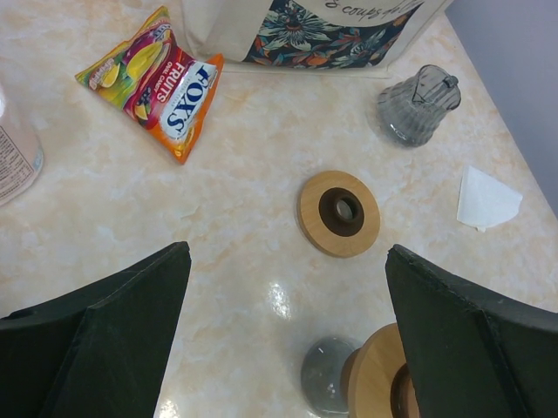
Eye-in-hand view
Question: I need to know: is the spot at pixel column 101, row 255 nearer the camera than the spot at pixel column 59, row 48 is? Return JSON.
Answer: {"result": true}

Question: The spot at pixel column 497, row 50 further away than the spot at pixel column 287, row 352? Return JSON.
Answer: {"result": true}

Question: Which one's further back, the spot at pixel column 505, row 132 or the spot at pixel column 384, row 319? Return JSON.
Answer: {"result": "spot at pixel column 505, row 132"}

Question: how far apart the spot at pixel column 287, row 352 and the spot at pixel column 92, row 94
Give it in cm. Return JSON.
Answer: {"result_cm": 37.3}

